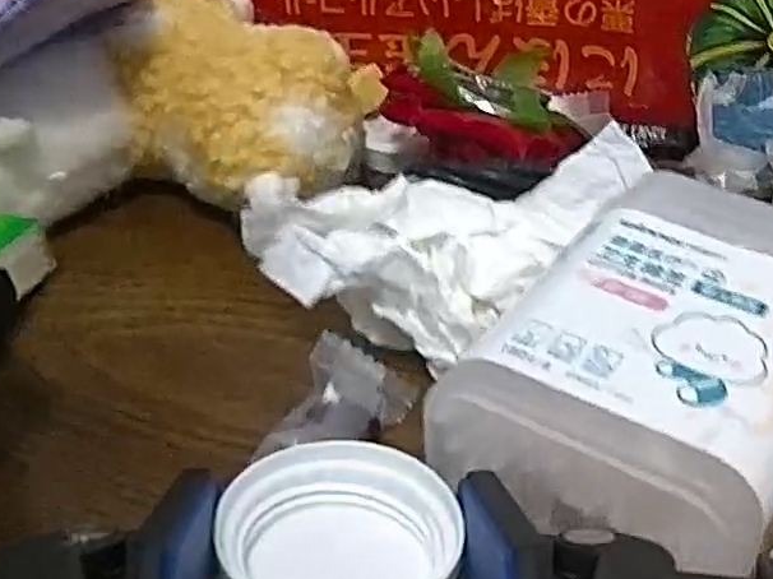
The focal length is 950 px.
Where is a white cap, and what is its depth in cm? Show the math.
Pixel: (336, 542)
Edges: (217, 554), (462, 554)
Span in the image = 462 - 217 = 245 px
Real span ≈ 3.1 cm
Distance = focal length × real span / span in the image = 950 × 3.1 / 245 = 12.0 cm
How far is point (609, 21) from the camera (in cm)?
29.6
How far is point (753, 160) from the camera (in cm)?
26.7
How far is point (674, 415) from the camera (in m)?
0.141
